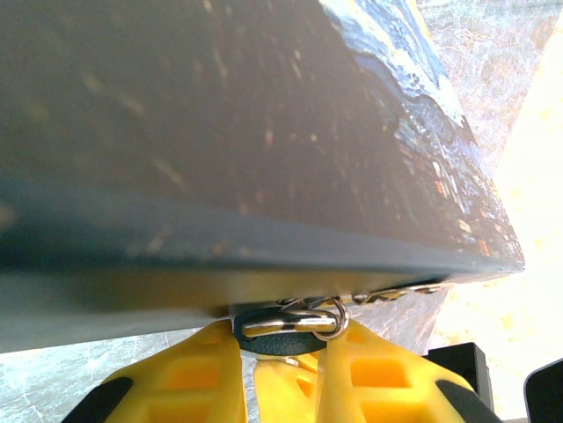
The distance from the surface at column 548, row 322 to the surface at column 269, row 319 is 0.656 m.
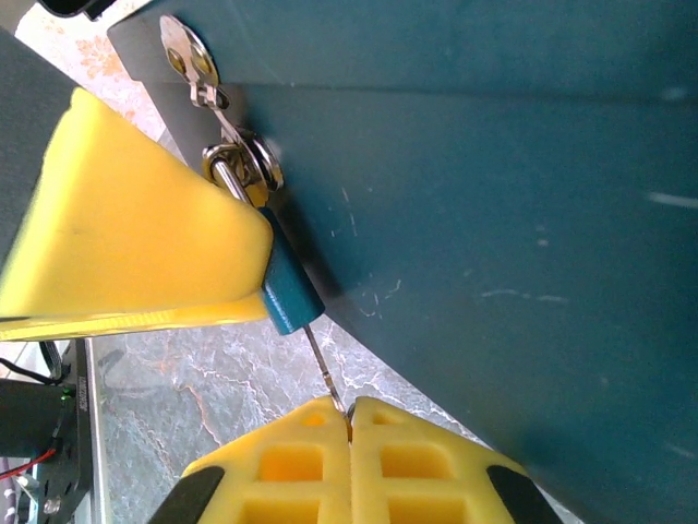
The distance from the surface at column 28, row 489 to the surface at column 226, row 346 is 0.277 m.
